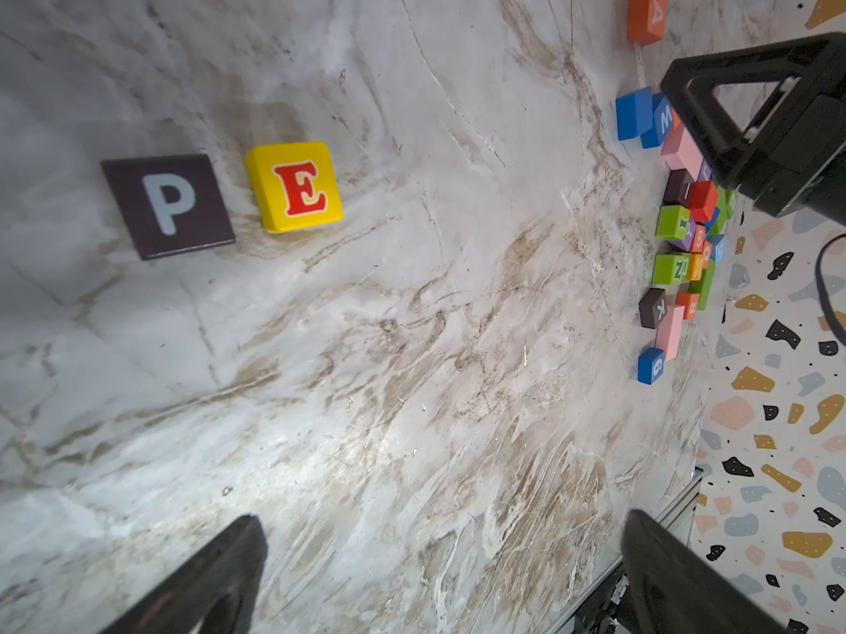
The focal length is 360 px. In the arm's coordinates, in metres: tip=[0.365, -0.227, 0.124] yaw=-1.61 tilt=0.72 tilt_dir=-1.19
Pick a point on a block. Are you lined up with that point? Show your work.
Block: pixel (292, 175)
Where the gripper would land, going straight down: (308, 402)
Error right in the picture ≈ -0.007 m
Error up in the picture ≈ 0.096 m
Picture right, in the arm's axes = (cos(yaw), sin(yaw)) = (cos(-1.61), sin(-1.61)) = (-0.039, -0.999)
Picture up, in the arm's axes = (-sin(yaw), cos(yaw)) = (0.999, -0.039)
Move = error right × picture right + error up × picture up = -0.007 × (-0.039, -0.999) + 0.096 × (0.999, -0.039) = (0.096, 0.003) m
Target = tip + move = (0.365, -0.227) + (0.096, 0.003) = (0.461, -0.224) m
Length of the move = √(0.096² + 0.003²) = 0.096 m
Lined up (within 0.02 m)? 0.096 ≥ 0.02, so no
